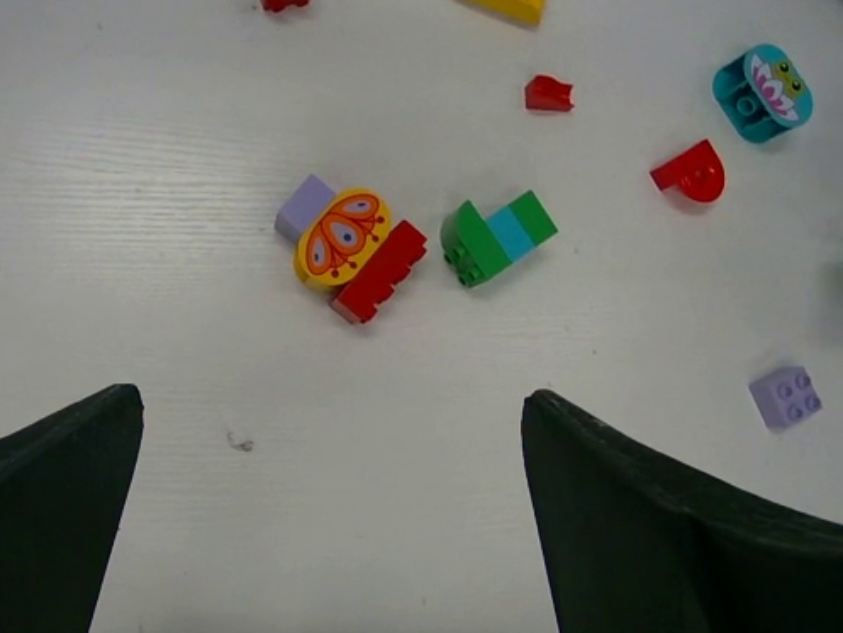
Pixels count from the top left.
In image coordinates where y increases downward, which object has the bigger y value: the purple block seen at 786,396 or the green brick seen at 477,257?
the purple block

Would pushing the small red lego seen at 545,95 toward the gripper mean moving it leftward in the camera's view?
yes

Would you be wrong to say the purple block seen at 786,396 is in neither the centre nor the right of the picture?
yes

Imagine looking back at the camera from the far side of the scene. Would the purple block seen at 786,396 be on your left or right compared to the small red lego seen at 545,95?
left

